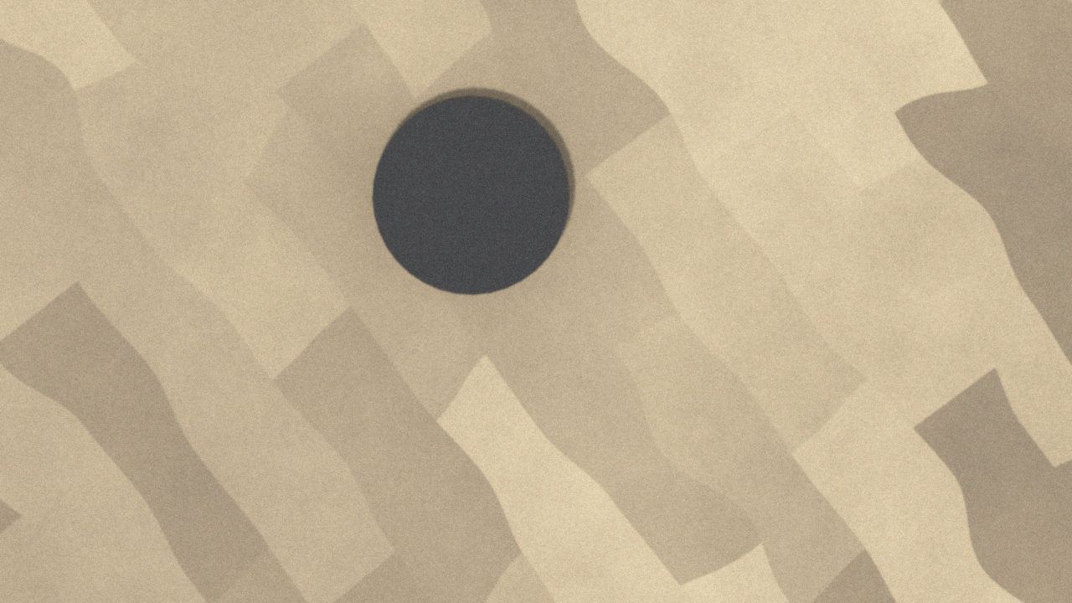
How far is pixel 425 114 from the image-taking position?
90.0cm

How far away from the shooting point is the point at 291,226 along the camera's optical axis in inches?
36.22

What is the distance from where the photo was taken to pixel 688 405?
0.92 m

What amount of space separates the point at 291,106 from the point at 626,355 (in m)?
0.08

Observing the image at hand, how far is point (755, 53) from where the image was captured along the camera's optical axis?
3.010ft

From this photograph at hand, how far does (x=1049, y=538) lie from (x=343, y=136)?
0.16 m

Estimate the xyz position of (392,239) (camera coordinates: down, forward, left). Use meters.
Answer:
(-0.012, 0.902, 0.028)

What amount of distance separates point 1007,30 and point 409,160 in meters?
0.12

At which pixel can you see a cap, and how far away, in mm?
[471,195], 902 mm

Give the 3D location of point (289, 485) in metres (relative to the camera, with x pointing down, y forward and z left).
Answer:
(0.037, 0.924, 0.050)

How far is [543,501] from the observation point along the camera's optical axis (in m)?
0.92

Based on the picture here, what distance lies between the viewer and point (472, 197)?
0.90m

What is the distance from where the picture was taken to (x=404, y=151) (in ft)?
2.96

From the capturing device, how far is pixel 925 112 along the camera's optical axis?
91.8 centimetres

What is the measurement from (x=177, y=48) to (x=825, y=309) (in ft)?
0.46
